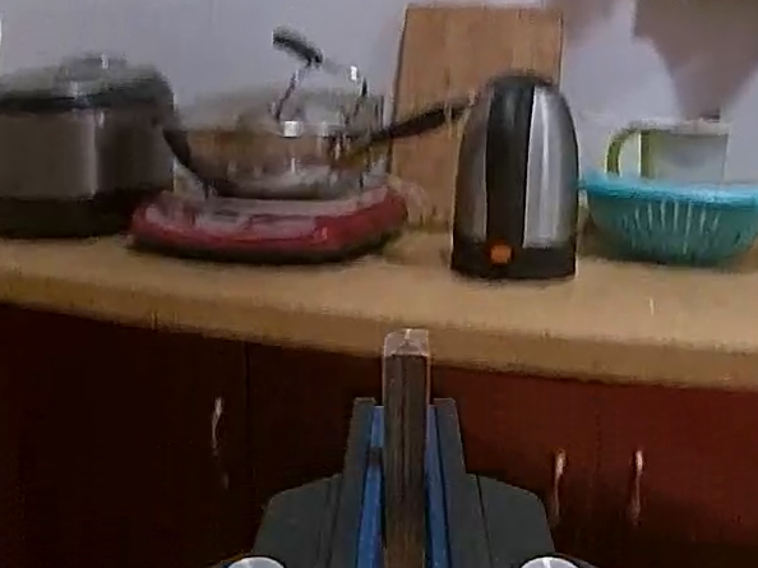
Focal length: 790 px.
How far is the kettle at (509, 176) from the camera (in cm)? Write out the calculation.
Physical size ~ 14.2 cm
Edge pixels: (455, 174), (579, 179)
Size in pixels = sqrt((579 - 455)**2 + (179 - 174)**2) = 124 px
Distance = focal length * physical size / size in pixels = 790 * 14.2 / 124 = 90.5 cm
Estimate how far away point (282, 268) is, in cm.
90.6
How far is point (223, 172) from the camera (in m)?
0.98
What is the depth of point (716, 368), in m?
0.66
